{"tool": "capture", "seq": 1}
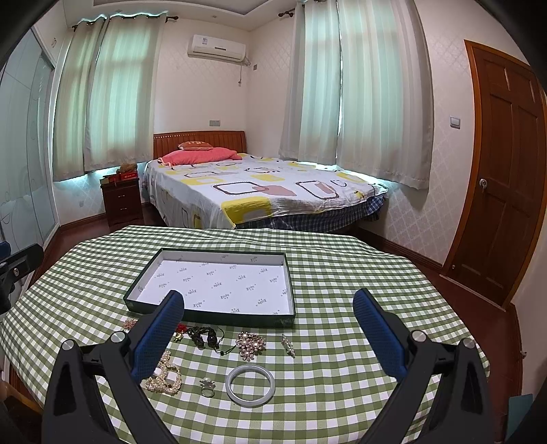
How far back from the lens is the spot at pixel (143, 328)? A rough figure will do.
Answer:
Close to 3 inches.
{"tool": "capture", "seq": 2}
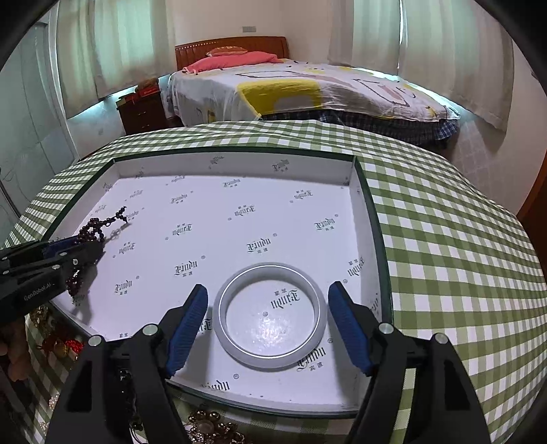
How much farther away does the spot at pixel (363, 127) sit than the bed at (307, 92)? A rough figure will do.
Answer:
Estimated 6 inches.
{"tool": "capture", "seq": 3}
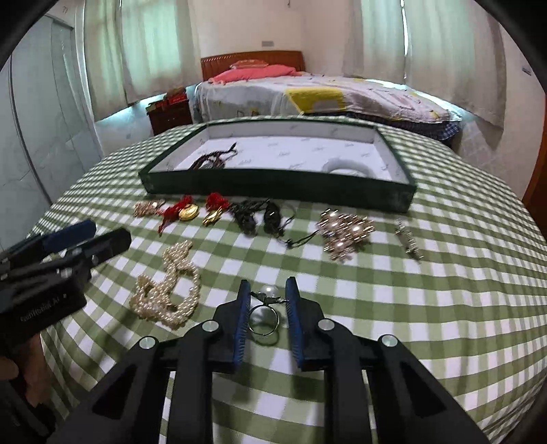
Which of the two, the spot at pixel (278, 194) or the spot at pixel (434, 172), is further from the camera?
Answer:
My answer is the spot at pixel (434, 172).
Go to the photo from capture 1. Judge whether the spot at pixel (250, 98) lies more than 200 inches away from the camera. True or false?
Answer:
False
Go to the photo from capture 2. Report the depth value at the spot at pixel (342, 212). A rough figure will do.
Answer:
The spot at pixel (342, 212) sits about 7 inches away.
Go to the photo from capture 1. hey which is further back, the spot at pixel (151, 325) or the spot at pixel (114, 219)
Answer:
I'd go with the spot at pixel (114, 219).
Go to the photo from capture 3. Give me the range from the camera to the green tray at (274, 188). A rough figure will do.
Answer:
Somewhere near 8 inches.
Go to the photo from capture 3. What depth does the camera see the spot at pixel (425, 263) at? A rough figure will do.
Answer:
Maybe 5 inches.
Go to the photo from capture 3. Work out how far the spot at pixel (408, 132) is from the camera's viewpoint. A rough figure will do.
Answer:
The spot at pixel (408, 132) sits about 18 inches away.
